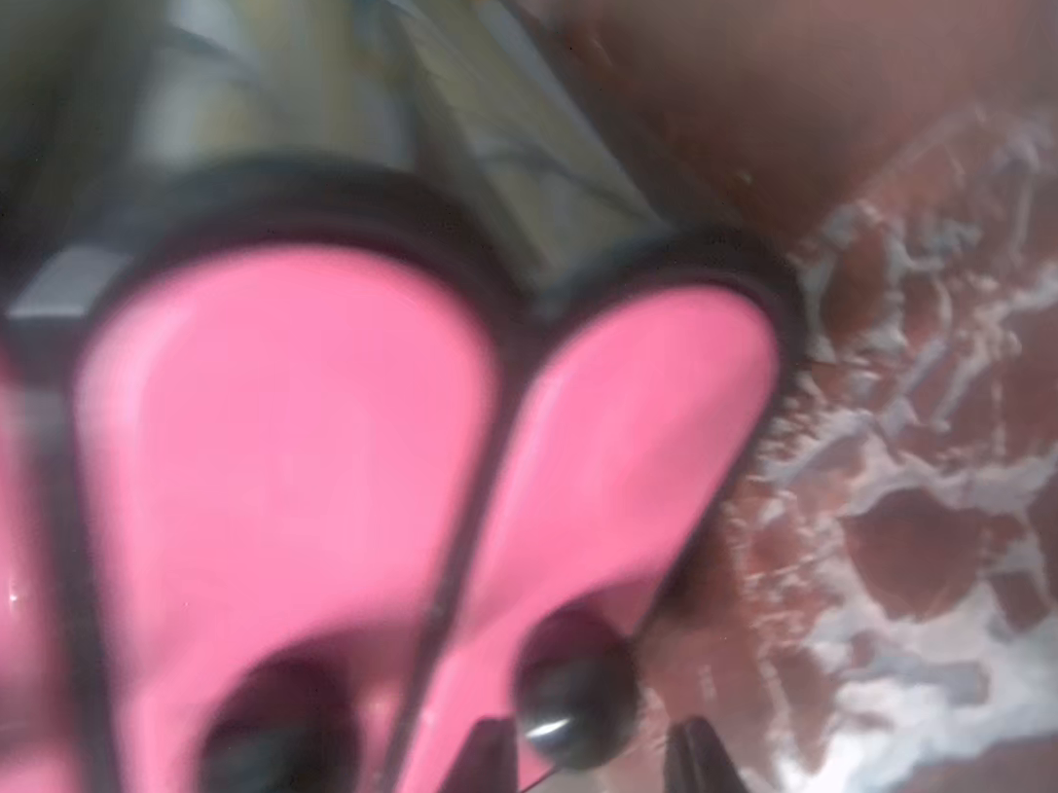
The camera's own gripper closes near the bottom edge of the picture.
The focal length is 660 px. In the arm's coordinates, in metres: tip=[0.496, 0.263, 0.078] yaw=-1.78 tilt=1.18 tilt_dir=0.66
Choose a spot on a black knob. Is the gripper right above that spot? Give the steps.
Black knob: at (578, 682)
Where the gripper would land: (855, 698)
Gap right in the picture ≈ -0.040 m
Gap up in the picture ≈ -0.002 m
Picture right, in the arm's axes = (cos(yaw), sin(yaw)) = (cos(-1.78), sin(-1.78)) = (-0.208, -0.978)
Picture up, in the arm's axes = (-sin(yaw), cos(yaw)) = (0.978, -0.208)
Move = gap right * picture right + gap up * picture up = -0.040 * (-0.208, -0.978) + (-0.002) * (0.978, -0.208) = (0.006, 0.040) m
New position = tip + move = (0.496, 0.263) + (0.006, 0.040) = (0.502, 0.303) m
Distance to move = sqrt(0.006^2 + 0.040^2) = 0.040 m
Lined up (within 0.02 m)? 0.040 >= 0.02, so no
